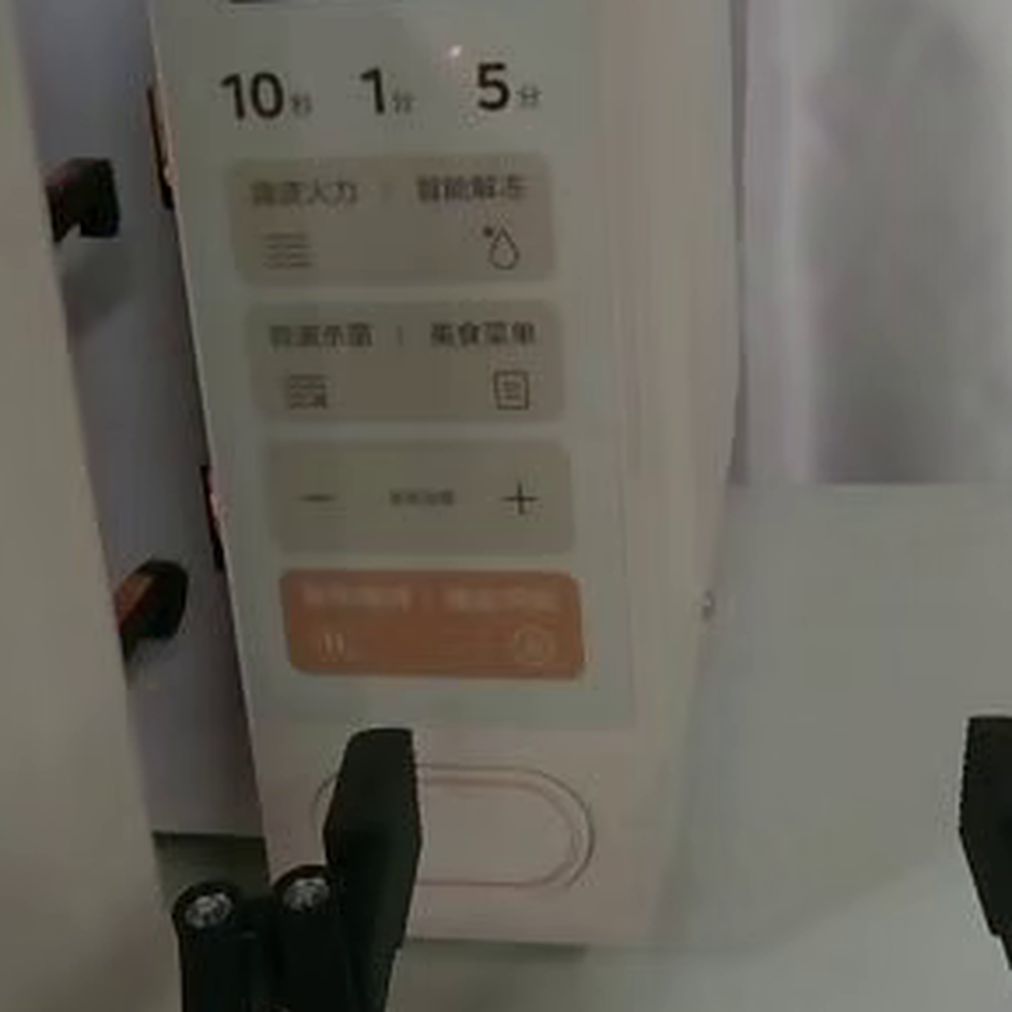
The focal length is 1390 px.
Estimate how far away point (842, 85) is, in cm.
55.9
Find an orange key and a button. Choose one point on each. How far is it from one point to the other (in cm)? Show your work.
Orange key: pixel (432, 621), depth: about 26.1 cm
Button: pixel (460, 824), depth: about 27.4 cm
Gap in the image plane: about 4.4 cm
Depth gap = 27.4 - 26.1 = 1.3 cm
Total distance = sqrt(gap in the image plane^2 + depth gap^2) = sqrt(4.4^2 + 1.3^2) = 4.6 cm
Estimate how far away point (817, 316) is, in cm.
59.0
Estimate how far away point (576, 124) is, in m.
0.231
